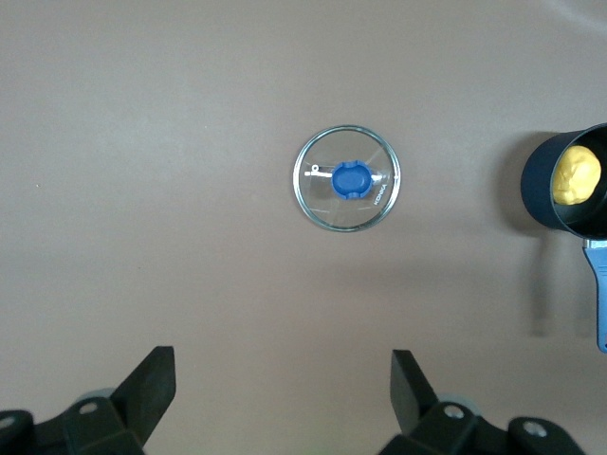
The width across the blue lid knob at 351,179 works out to 6.1 centimeters.
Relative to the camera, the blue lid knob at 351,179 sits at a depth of 55.2 centimeters.
